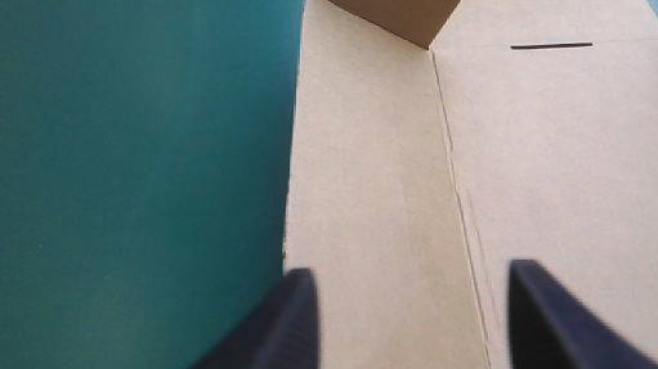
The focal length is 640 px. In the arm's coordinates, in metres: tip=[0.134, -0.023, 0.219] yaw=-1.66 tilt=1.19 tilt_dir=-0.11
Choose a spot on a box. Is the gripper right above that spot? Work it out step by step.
Box: at (536, 122)
Going straight down, the gripper lands: below the picture
Gap right in the picture ≈ 0.091 m
Gap up in the picture ≈ 0.239 m
Picture right, in the arm's axes = (cos(yaw), sin(yaw)) = (cos(-1.66), sin(-1.66)) = (-0.089, -0.996)
Picture up, in the arm's axes = (-sin(yaw), cos(yaw)) = (0.996, -0.089)
Move = gap right * picture right + gap up * picture up = 0.091 * (-0.089, -0.996) + 0.239 * (0.996, -0.089) = (0.230, -0.112) m
Target = tip + move = (0.134, -0.023) + (0.230, -0.112) = (0.364, -0.135) m
Distance to move = sqrt(0.230^2 + (-0.112)^2) = 0.256 m
Lined up (within 0.02 m)? 0.256 >= 0.02, so no
